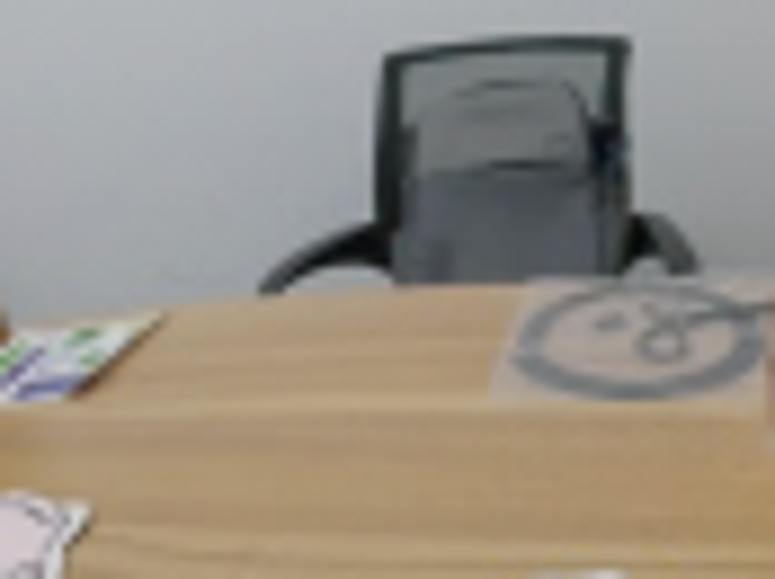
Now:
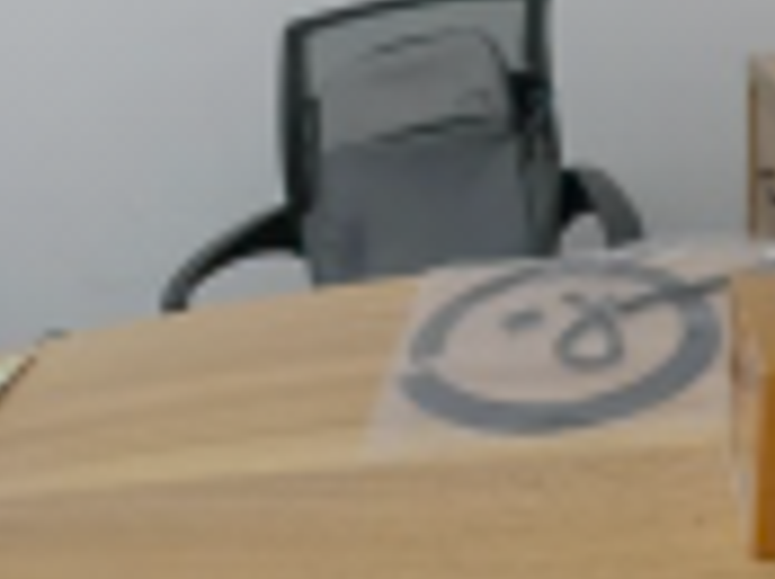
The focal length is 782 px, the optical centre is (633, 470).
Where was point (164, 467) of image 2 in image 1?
[313, 404]
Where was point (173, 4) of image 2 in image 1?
[272, 21]
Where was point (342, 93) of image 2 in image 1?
[438, 125]
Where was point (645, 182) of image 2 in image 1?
[704, 228]
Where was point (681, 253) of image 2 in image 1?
[736, 284]
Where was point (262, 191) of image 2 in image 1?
[353, 208]
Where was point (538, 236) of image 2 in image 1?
[609, 266]
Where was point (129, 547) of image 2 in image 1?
[286, 456]
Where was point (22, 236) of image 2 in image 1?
[103, 223]
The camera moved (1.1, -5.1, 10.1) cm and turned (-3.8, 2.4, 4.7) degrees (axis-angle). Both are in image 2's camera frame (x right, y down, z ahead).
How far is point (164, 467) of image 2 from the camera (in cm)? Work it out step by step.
Match in image 1: (313, 404)
Lens distortion: too large to triangulate
Estimated depth ≈ 32.6 cm
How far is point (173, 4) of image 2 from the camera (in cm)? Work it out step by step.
Match in image 1: (272, 21)
Lens distortion: too large to triangulate
Estimated depth ≈ 117.8 cm
